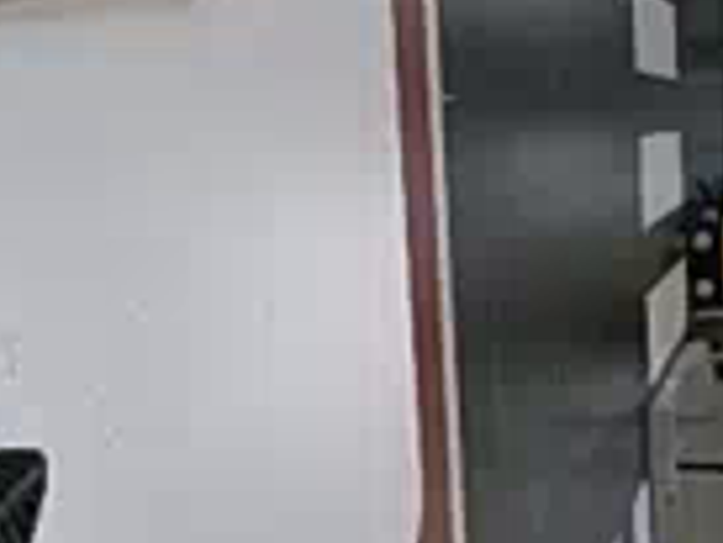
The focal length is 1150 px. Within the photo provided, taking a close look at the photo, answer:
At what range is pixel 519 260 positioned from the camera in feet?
13.268

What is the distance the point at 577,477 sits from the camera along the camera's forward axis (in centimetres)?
480.2

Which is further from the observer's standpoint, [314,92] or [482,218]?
[482,218]

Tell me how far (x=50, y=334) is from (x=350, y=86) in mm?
241

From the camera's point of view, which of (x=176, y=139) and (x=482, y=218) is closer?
(x=176, y=139)

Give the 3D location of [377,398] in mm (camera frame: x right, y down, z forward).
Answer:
(9, 62, 576)

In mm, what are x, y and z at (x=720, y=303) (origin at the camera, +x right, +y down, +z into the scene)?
(2802, 247, 8739)

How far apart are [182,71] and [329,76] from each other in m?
0.122

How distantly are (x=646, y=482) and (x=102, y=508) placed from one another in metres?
6.344

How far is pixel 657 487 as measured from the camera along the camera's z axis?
653.8cm

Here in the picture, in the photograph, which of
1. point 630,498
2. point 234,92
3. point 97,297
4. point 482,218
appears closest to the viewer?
point 97,297

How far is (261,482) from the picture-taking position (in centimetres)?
46.8

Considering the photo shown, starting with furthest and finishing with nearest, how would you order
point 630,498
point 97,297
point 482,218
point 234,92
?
point 630,498, point 482,218, point 234,92, point 97,297

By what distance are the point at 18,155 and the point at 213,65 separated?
0.117m

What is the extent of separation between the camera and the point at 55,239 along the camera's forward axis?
0.356 metres

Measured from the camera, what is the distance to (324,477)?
0.522m

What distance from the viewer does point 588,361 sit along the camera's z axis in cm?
510.5

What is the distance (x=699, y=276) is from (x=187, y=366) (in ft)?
28.849

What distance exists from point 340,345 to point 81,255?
0.193m

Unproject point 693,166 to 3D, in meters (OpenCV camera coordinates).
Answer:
(2.708, -0.858, 9.073)

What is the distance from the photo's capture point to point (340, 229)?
54.0cm

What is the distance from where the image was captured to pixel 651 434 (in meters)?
6.561
